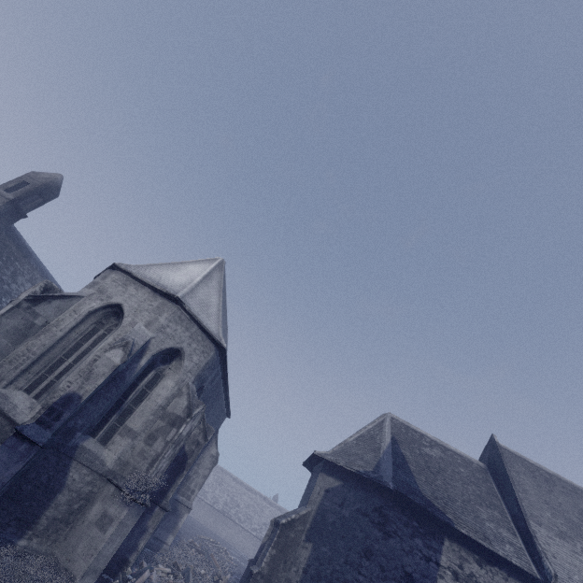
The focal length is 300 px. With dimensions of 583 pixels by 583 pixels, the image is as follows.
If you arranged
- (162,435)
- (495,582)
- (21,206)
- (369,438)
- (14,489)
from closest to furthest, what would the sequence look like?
(14,489), (162,435), (495,582), (369,438), (21,206)

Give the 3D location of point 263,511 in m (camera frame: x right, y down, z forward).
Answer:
(-5.23, 41.85, 56.18)

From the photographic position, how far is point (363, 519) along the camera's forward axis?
479 inches

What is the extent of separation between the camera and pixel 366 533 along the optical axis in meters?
11.7

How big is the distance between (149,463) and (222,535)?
2174 inches

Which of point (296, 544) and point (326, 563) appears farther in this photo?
point (296, 544)

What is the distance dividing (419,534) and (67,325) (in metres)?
15.2

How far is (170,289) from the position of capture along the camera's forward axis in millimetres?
11229

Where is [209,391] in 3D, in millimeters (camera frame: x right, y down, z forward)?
(-3768, 4616, 13708)

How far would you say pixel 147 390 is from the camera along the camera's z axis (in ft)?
34.0

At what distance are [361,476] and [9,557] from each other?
39.2 ft

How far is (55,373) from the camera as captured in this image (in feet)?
30.2

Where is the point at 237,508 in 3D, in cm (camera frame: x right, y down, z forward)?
(-981, 3974, 5404)

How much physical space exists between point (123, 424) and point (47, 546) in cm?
317

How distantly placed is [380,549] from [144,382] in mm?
10900

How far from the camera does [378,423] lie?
17.1 meters

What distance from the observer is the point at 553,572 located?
1082 cm

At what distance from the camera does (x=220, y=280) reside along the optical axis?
14784 millimetres

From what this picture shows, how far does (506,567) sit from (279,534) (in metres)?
8.94

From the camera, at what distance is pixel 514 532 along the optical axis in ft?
42.2

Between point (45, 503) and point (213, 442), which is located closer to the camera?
point (45, 503)

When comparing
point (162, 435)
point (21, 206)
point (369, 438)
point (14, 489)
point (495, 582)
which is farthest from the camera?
point (21, 206)

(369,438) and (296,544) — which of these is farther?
(369,438)
